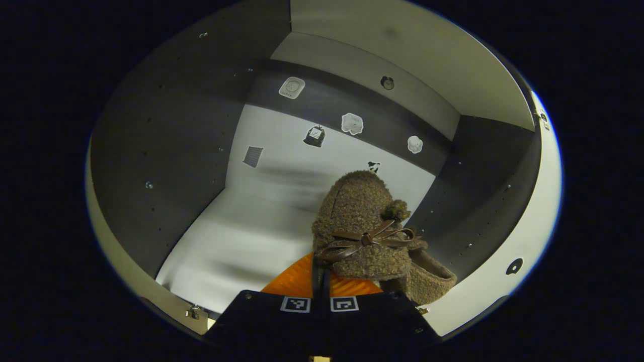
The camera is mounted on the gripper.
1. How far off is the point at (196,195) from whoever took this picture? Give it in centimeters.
18.2 cm.
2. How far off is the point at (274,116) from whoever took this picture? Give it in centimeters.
25.4 cm.
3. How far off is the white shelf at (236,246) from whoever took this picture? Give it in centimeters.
19.7 cm.
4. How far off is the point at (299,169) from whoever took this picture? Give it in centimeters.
30.4 cm.
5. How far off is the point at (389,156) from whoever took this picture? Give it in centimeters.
31.3 cm.
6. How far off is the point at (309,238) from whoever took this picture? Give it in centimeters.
28.1 cm.
